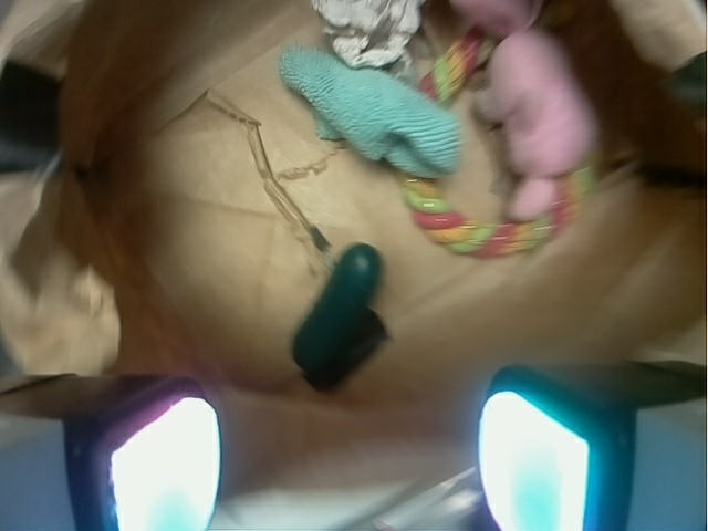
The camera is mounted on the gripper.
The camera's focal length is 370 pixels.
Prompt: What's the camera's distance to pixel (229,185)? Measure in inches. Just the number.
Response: 6.3

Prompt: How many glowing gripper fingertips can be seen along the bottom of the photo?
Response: There are two glowing gripper fingertips.

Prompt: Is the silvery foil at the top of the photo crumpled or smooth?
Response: Crumpled

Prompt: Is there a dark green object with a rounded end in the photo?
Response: Yes

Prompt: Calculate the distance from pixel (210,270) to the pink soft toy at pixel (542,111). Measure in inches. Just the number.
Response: 5.9

